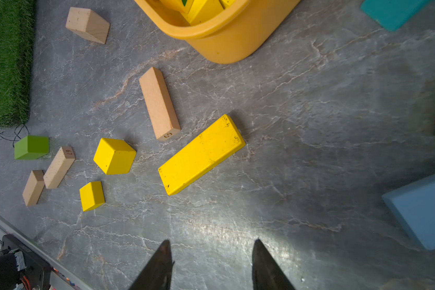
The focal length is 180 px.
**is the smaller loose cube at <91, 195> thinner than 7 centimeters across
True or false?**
true

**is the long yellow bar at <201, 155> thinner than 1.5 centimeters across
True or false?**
false

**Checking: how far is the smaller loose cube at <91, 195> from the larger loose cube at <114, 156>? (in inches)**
3.2 inches

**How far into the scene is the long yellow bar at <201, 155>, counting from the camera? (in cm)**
16.1 centimeters

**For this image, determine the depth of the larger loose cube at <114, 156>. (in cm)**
19.7 centimeters

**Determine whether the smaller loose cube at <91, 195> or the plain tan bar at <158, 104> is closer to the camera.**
the plain tan bar

